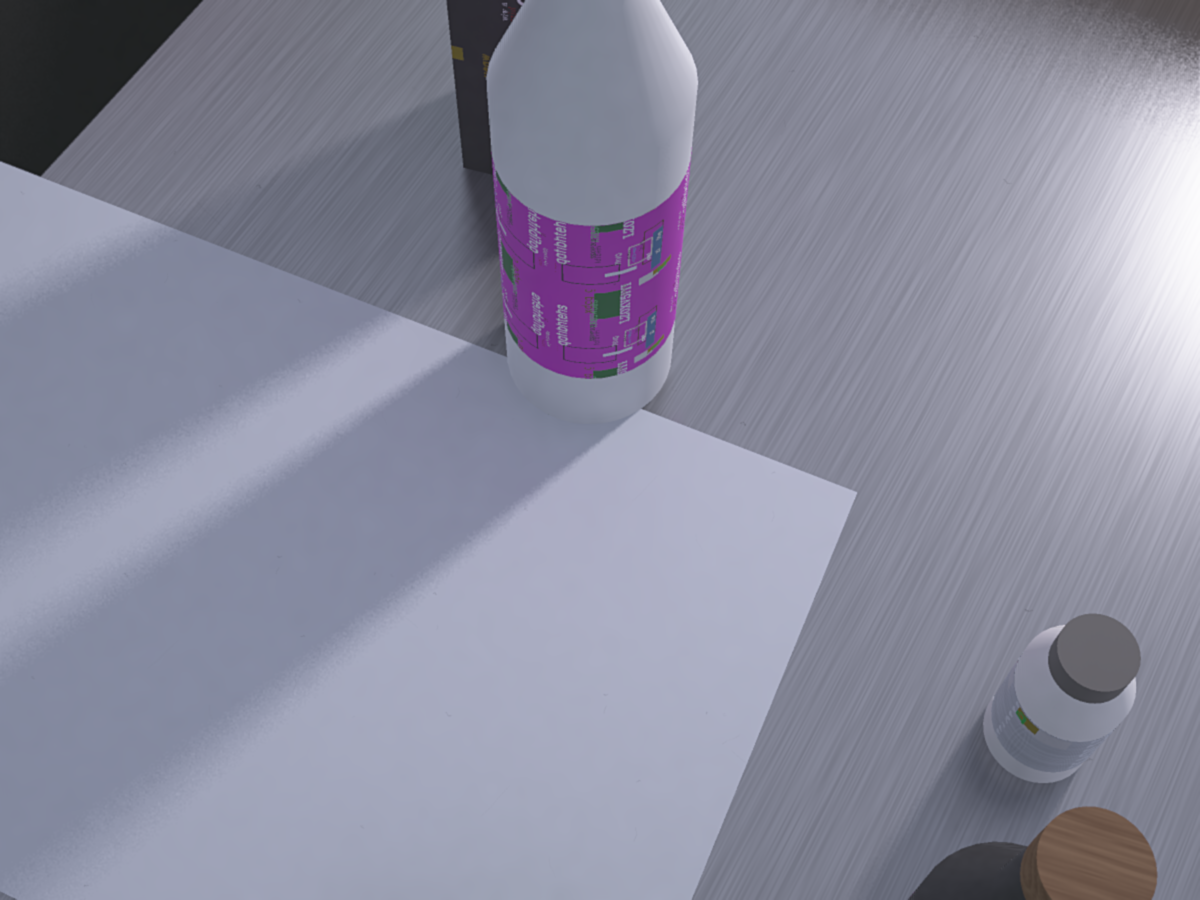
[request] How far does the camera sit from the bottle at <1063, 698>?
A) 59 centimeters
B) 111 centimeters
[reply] A)
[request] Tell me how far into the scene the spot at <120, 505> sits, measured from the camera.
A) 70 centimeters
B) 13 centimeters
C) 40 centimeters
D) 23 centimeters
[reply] A)
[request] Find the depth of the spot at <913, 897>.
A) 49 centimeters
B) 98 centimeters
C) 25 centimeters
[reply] A)
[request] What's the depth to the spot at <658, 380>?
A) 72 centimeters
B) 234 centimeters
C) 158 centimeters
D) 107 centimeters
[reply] A)
